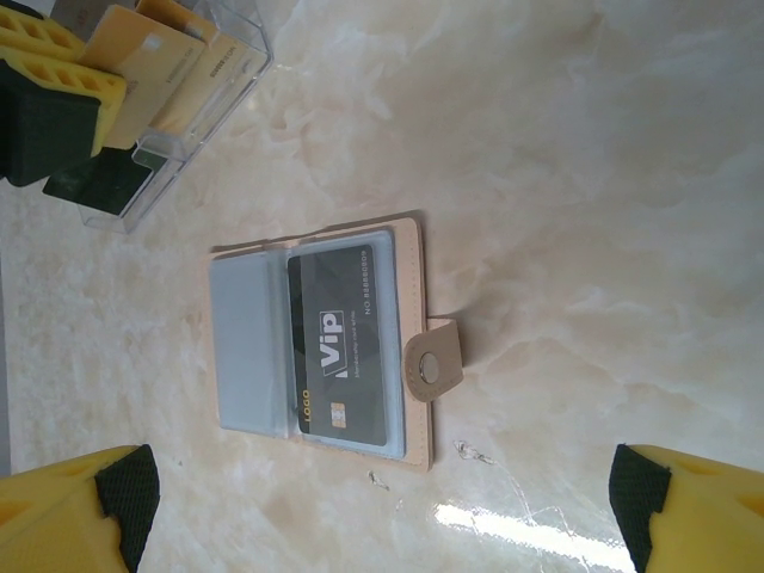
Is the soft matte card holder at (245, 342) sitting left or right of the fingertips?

Hmm, left.

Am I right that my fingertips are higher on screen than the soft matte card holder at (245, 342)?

No.

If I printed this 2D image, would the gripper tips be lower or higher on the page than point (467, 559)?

The gripper tips are higher in the 2D image.

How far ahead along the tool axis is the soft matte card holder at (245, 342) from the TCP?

15.0 centimeters or so.

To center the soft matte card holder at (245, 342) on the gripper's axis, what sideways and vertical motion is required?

The gripper should go 7.4 centimeters left and 6.3 centimeters down.

